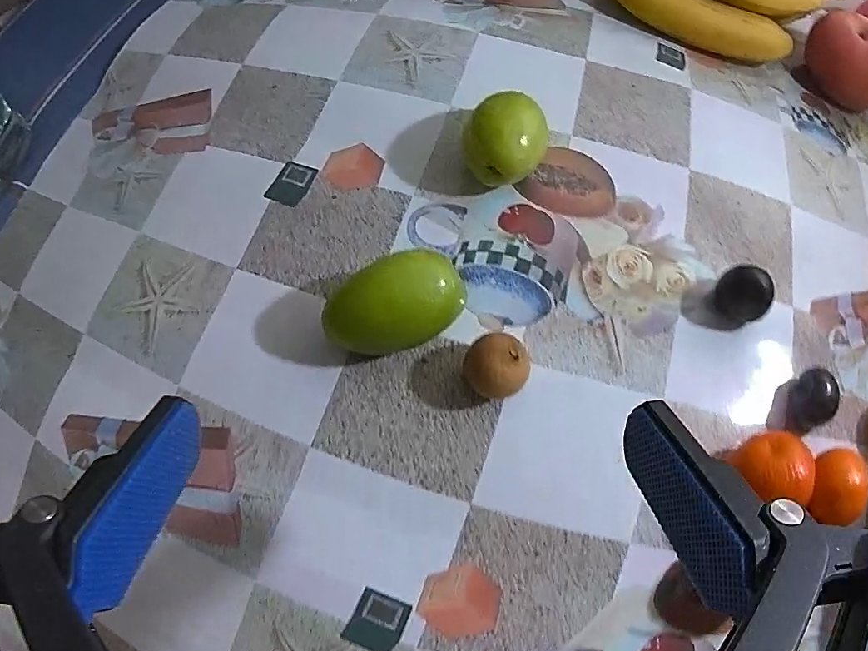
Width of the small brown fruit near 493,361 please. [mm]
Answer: Probably around 25mm.
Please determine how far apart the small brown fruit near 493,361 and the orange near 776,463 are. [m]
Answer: ~0.119m
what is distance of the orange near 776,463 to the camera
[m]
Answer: Somewhere near 0.142m.
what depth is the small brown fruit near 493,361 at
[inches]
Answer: 7.2in.
